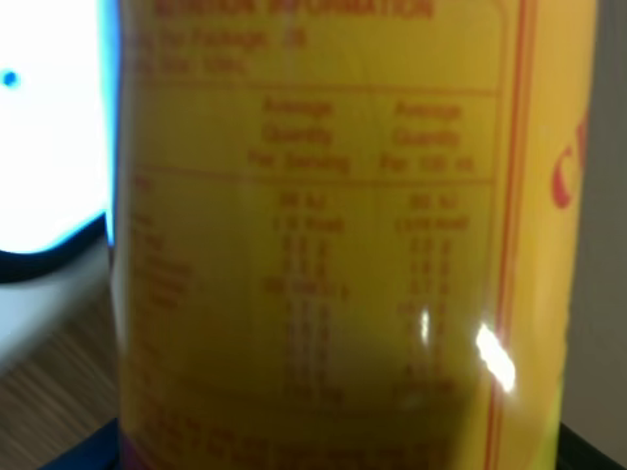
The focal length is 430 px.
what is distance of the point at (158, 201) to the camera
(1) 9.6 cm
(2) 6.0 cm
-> (2) 6.0 cm
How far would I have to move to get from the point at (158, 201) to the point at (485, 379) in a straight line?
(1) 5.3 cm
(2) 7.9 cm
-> (1) 5.3 cm
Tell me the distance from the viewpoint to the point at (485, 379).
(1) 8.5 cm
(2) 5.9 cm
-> (2) 5.9 cm
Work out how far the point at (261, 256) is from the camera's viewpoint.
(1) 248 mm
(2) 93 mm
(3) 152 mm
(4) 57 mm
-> (4) 57 mm
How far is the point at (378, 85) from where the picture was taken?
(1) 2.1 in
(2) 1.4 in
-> (1) 2.1 in
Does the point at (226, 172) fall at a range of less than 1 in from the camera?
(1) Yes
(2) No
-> (2) No
